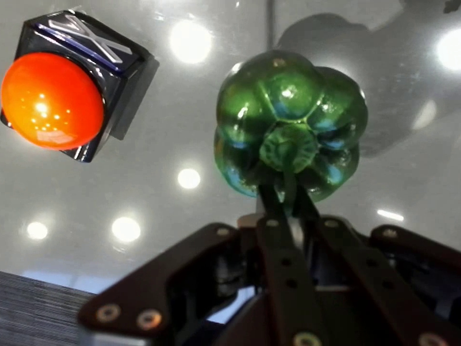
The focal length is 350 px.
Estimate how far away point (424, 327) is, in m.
0.072
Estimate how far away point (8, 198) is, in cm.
49.2
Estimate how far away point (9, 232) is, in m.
0.527
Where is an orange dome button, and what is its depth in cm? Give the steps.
Pixel: (50, 95)
Edge pixels: (25, 138), (79, 66)
Span in the image = √((79 - 25)² + (138 - 66)²) = 90 px
Real span ≈ 8.0 cm
Distance from the camera = focal length · real span / span in the image = 350 · 8.0 / 90 = 31.1 cm
